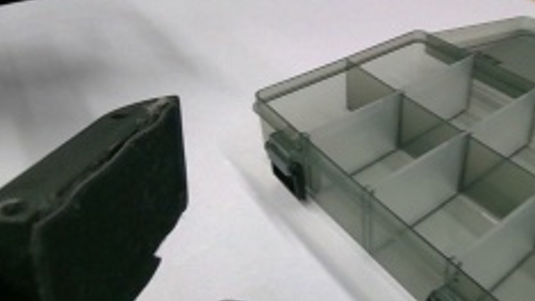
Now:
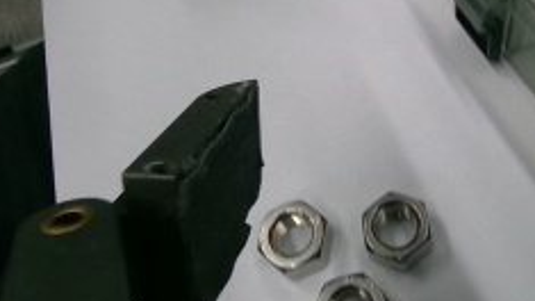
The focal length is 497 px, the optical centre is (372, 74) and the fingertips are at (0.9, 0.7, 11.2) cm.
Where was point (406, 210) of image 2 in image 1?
out of view
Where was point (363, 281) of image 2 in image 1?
out of view
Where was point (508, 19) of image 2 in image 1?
[306, 164]
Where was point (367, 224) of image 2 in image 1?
out of view
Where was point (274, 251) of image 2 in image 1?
out of view
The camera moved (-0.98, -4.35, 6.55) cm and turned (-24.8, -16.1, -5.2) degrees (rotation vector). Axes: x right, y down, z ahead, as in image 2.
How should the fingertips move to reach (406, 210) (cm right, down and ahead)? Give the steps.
Match in image 1: out of view, so can't triangulate
Estimated depth: about 15.7 cm
Right of the camera = (x - centre x) * depth / focal length = (406 - 372) * 15.7 / 497 = 1.1 cm
Down from the camera = (y - centre y) * depth / focal length = (210 - 74) * 15.7 / 497 = 4.3 cm
From the fingertips = (right, down, depth) - fingertips = (1.1, 4.3, 15.7) - (0.9, 0.7, 11.2) = (0.2, 3.6, 4.5) cm
Would the fingertips close on that exact spot? no
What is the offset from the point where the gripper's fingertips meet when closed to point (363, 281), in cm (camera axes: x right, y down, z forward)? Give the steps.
Match in image 1: out of view, so can't triangulate
Estimated depth: about 14.7 cm
Right of the camera = (x - centre x) * depth / focal length = (363 - 372) * 14.7 / 497 = -0.3 cm
Down from the camera = (y - centre y) * depth / focal length = (281 - 74) * 14.7 / 497 = 6.1 cm
From the fingertips = (right, down, depth) - fingertips = (-0.3, 6.1, 14.7) - (0.9, 0.7, 11.2) = (-1.2, 5.4, 3.5) cm
Would the fingertips close on that exact spot? no
